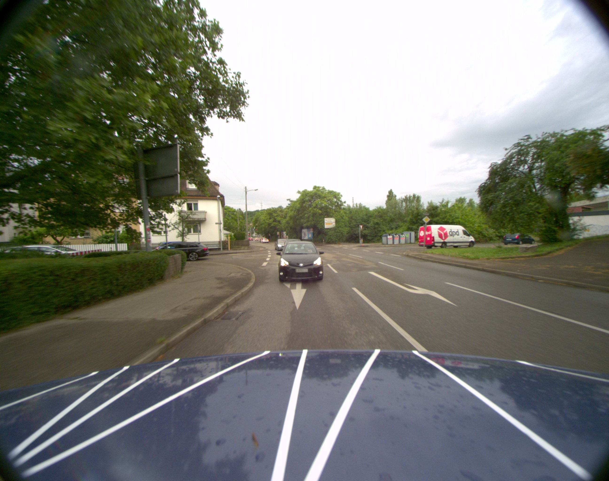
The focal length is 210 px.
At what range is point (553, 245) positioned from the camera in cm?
1338

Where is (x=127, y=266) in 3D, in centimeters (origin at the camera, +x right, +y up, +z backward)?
(-452, -60, -543)

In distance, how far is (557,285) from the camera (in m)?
6.84

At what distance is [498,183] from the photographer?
15.3m

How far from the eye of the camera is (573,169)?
6.69 metres

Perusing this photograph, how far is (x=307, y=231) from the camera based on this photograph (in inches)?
2015

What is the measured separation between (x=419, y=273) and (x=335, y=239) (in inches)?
1101

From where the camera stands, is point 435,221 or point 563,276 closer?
point 563,276

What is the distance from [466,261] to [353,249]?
50.1 ft

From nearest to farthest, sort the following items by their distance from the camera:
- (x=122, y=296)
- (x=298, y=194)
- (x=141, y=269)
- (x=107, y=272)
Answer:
(x=107, y=272) → (x=122, y=296) → (x=141, y=269) → (x=298, y=194)

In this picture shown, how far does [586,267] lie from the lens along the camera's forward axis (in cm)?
869

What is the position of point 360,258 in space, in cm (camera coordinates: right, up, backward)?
(418, -123, -1642)

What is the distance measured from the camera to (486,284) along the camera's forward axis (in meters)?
7.62

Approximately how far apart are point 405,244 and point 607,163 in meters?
26.3

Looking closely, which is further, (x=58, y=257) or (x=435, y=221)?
(x=435, y=221)

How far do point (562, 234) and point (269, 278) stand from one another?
18.1m

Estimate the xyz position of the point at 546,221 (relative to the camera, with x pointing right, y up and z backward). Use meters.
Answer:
(15.61, 1.36, -13.84)

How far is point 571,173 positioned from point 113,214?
1703 cm

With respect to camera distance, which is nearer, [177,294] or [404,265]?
[177,294]

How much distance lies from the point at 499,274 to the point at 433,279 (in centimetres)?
295

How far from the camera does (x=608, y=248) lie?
412 inches

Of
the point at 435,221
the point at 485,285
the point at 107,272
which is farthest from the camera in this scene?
the point at 435,221

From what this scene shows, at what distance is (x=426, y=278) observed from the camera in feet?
28.9
